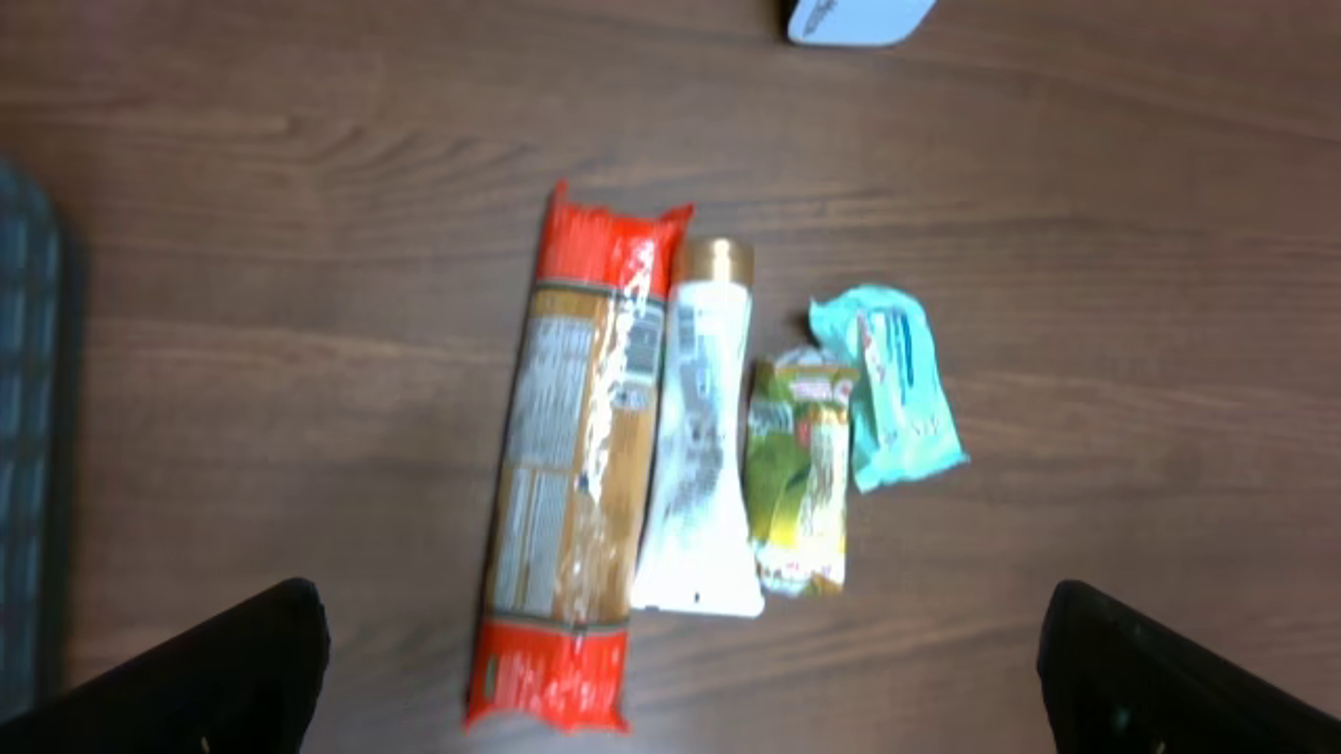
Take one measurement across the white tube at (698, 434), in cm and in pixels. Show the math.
Real size ≈ 20.5 cm
Endpoints: (698, 239), (698, 612)
Size in pixels = 612 − 239 = 373 px
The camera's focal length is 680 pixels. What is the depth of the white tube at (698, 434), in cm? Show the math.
Distance = focal length × real size ÷ size in pixels = 680 × 20.5 ÷ 373 = 37.4 cm
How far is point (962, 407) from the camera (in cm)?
45.7
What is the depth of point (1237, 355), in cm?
50.5
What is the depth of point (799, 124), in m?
0.446
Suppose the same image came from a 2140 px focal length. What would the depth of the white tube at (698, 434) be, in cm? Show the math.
Distance = focal length × real size ÷ size in pixels = 2140 × 20.5 ÷ 373 = 117.6 cm
